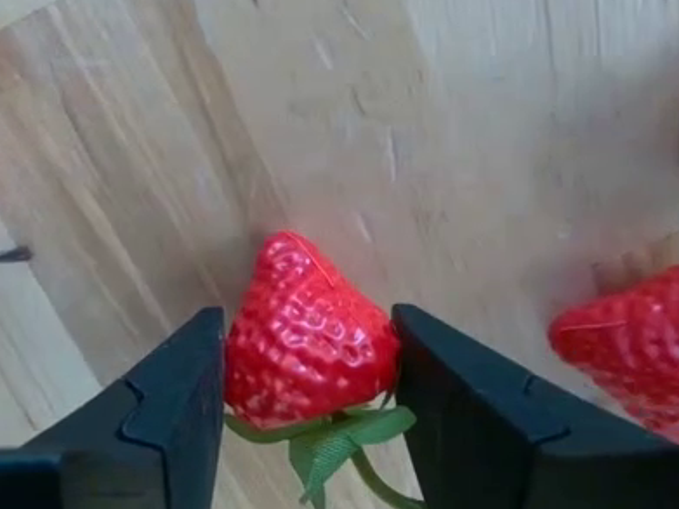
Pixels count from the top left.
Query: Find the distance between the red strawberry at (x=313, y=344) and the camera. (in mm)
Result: Around 91 millimeters.
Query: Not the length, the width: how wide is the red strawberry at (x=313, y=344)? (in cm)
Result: Around 2.8 centimeters.
